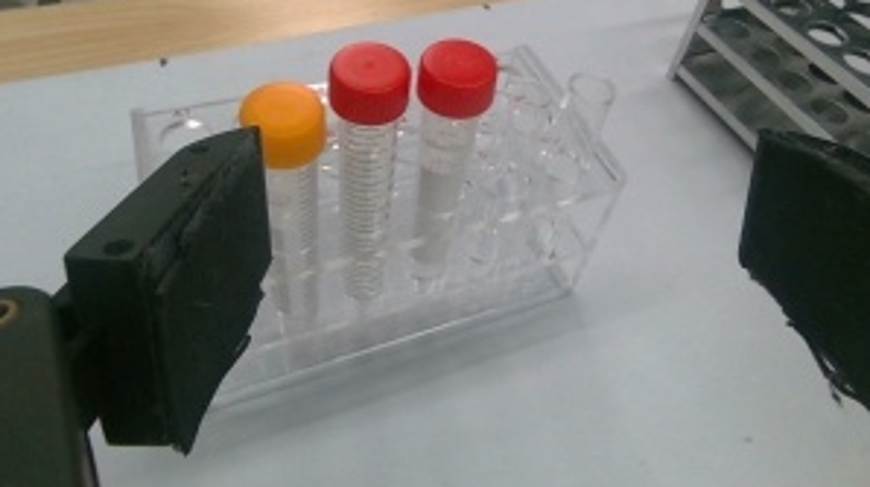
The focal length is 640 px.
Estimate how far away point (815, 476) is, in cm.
22.6
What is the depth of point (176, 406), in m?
0.069
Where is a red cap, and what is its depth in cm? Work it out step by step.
Pixel: (369, 68)
Opposite edges: (365, 124), (373, 46)
Apparent span = sqrt((373 - 365)^2 + (124 - 46)^2) = 78 px
True span ≈ 2.1 cm
Distance from the camera = focal length * true span / apparent span = 640 * 2.1 / 78 = 17.2 cm
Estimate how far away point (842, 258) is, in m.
0.079
